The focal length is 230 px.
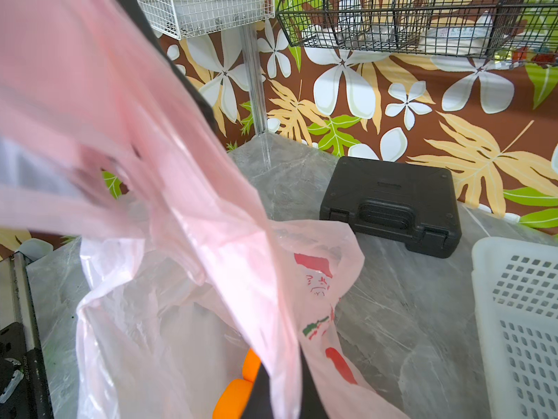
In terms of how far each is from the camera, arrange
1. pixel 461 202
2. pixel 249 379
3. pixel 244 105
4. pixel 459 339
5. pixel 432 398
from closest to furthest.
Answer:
pixel 249 379
pixel 432 398
pixel 459 339
pixel 461 202
pixel 244 105

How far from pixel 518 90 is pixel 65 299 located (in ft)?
2.81

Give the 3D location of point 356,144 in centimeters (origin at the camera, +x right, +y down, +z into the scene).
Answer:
(21.6, -16.8, 64.7)

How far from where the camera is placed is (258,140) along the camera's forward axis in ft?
2.65

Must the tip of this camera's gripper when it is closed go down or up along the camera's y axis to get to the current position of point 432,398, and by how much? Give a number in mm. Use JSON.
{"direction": "down", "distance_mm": 161}

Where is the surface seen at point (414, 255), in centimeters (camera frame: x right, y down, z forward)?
(24.5, 7.7, 42.3)

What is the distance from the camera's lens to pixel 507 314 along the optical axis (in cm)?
32.6

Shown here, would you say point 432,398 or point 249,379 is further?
point 432,398

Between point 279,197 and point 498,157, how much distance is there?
441 millimetres

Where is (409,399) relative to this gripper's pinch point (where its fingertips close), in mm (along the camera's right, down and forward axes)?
(156, 164, 187)

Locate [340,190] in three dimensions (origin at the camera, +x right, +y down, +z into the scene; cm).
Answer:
(12.4, -3.6, 46.9)

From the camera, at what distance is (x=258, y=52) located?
0.73m

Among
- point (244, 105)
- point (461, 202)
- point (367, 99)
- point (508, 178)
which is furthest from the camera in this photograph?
point (244, 105)

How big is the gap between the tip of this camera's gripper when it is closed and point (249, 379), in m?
0.15

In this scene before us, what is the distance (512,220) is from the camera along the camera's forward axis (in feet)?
1.56

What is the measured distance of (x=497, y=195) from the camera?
0.47 m

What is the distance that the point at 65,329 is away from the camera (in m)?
0.39

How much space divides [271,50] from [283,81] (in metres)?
0.09

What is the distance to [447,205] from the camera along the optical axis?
40.9 cm

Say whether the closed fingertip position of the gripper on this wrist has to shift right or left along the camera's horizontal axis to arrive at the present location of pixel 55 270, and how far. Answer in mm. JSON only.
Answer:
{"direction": "left", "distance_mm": 464}

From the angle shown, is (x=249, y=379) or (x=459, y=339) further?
(x=459, y=339)

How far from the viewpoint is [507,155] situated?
431mm

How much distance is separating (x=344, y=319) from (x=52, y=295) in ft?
1.76

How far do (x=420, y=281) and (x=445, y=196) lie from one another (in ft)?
0.51

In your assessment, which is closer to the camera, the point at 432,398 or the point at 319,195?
the point at 432,398

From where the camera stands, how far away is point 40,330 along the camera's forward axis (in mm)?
398

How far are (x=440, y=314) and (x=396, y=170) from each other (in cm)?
26.5
